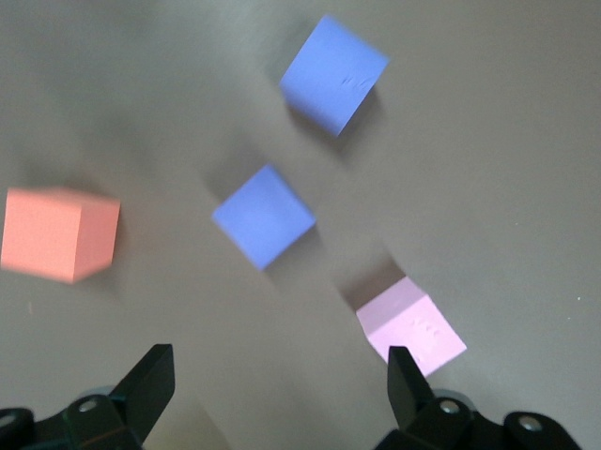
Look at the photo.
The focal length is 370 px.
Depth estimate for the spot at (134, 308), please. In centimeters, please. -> 36.2 cm, roughly.
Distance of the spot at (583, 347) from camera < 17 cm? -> No
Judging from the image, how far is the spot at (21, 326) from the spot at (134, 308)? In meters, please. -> Looks like 0.118 m.
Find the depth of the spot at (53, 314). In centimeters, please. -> 36.3 cm.
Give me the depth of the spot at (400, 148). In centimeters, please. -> Somewhere near 34.0 cm.
